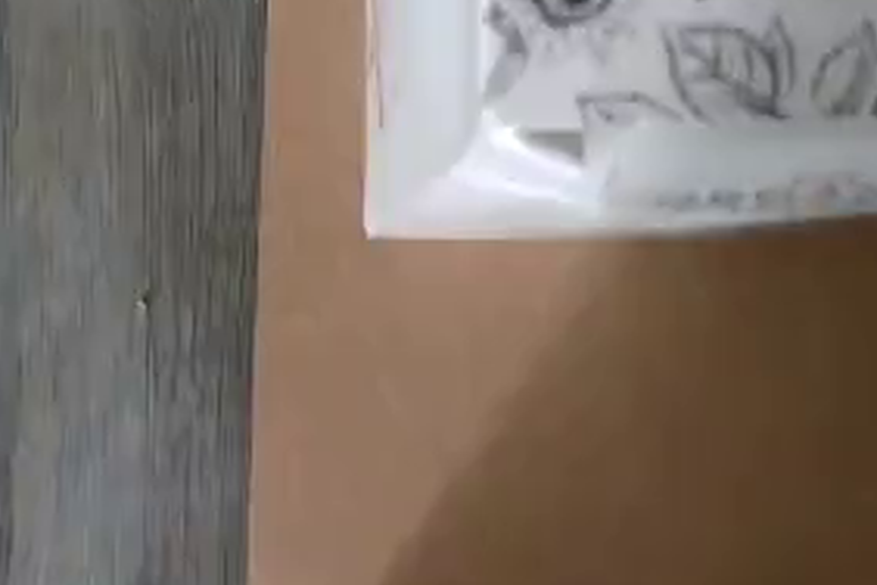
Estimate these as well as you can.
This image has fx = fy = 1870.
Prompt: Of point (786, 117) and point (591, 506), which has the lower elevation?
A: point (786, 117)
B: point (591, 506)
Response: B

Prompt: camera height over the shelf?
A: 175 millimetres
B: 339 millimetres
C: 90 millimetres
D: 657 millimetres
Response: B

